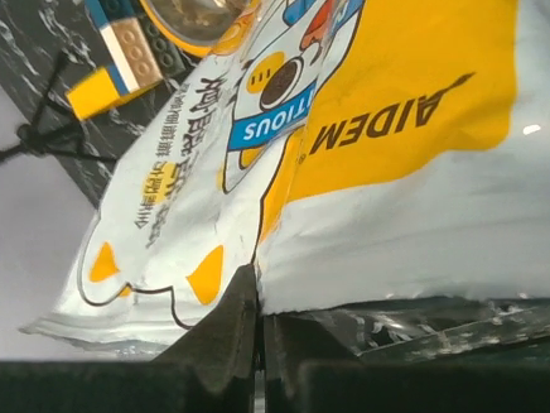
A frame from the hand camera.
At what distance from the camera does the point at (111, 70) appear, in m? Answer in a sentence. Looking through the camera, the point at (111, 70) is about 0.491 m away.
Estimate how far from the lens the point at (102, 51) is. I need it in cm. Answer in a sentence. The estimated depth of the point at (102, 51) from the camera is 59.0 cm.
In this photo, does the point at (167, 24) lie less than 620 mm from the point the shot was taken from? Yes.
